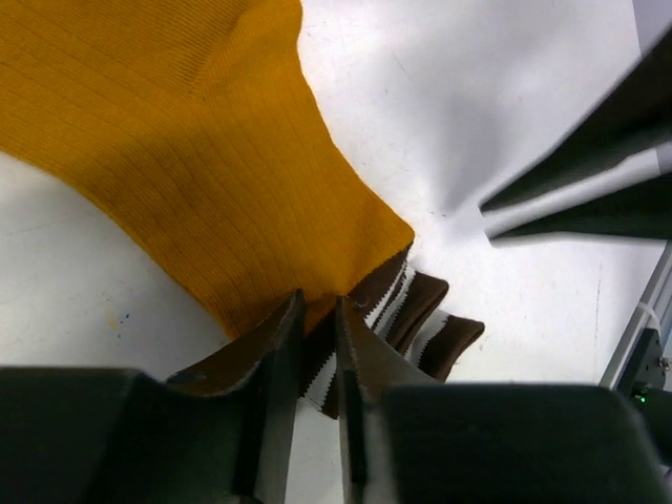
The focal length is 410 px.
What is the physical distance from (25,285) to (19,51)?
0.193 feet

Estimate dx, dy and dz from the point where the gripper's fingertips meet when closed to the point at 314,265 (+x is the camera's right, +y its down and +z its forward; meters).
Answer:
(-0.002, -0.014, 0.006)

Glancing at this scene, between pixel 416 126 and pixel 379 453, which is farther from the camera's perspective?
pixel 416 126

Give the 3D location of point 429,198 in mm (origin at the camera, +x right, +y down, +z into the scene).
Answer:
(48, -28, 207)

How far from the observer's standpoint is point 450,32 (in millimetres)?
220

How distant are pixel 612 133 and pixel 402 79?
96 millimetres

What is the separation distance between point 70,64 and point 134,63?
0.053ft

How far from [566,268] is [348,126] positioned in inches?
8.87

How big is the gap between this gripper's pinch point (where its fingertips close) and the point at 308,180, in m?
0.05

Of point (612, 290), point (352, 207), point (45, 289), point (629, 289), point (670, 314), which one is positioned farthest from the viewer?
point (670, 314)

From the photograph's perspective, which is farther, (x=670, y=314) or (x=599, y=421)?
(x=670, y=314)

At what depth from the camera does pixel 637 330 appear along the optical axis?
0.41m

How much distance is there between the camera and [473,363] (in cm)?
22.9

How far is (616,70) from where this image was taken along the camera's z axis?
0.38 meters

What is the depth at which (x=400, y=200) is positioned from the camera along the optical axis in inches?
7.60

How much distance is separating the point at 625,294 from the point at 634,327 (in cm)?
4.1

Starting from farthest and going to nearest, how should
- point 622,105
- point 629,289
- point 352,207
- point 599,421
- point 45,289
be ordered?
point 629,289 → point 352,207 → point 622,105 → point 45,289 → point 599,421

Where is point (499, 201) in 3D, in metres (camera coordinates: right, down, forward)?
(0.072, -0.023, 0.179)

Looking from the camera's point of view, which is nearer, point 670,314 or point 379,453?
point 379,453

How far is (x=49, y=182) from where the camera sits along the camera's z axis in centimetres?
10.8

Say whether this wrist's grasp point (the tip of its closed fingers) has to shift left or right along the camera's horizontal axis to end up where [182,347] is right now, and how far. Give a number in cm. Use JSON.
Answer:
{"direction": "left", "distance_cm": 4.2}

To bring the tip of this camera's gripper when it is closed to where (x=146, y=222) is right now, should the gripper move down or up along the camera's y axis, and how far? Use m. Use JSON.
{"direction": "up", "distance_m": 0.027}

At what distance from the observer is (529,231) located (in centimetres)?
16.6

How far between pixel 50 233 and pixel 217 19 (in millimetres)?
81

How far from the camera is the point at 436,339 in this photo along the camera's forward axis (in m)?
0.20

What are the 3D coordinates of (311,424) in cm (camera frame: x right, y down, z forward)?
(-0.9, 6.6, 16.0)

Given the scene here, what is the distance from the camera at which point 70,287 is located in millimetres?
111
